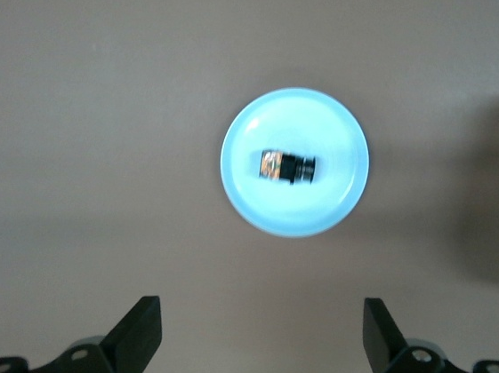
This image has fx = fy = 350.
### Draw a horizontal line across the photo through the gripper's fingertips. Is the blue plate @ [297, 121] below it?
No

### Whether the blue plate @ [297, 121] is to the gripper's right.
Yes

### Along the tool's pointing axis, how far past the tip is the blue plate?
Around 28.2 centimeters

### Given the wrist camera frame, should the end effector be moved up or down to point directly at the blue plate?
Up

